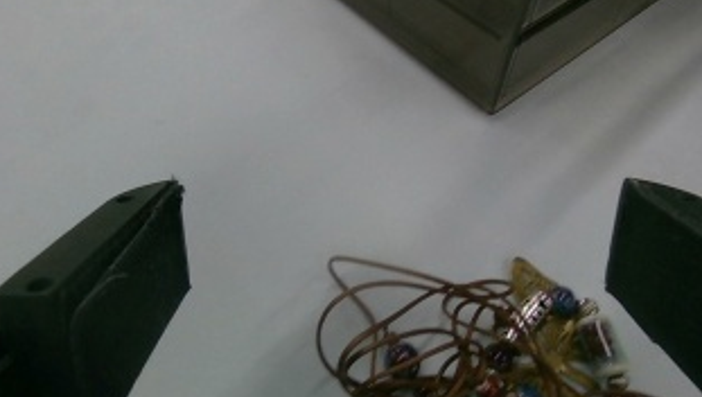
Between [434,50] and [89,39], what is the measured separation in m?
0.15

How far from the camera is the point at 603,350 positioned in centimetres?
13.2

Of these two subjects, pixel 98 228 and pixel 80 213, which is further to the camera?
pixel 80 213

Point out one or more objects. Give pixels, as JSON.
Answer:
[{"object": "beaded necklace", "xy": [497, 359]}]

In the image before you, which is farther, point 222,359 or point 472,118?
point 472,118

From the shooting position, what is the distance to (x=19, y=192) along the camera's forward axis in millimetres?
172

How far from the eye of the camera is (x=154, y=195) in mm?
84

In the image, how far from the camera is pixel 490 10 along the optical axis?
0.15m

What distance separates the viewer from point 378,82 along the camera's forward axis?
19.9 cm

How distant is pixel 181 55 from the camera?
0.682 ft

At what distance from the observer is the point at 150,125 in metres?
0.19

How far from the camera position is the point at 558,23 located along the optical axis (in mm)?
170

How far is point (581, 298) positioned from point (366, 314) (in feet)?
0.22

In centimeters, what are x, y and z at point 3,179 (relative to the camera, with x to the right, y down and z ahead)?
(-12.6, -0.7, 17.5)

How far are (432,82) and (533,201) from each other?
6.4cm

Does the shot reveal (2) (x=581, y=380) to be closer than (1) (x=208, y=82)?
Yes

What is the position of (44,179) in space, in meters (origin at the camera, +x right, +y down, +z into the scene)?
(-0.111, -0.007, 0.175)

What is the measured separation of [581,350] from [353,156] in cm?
9.5
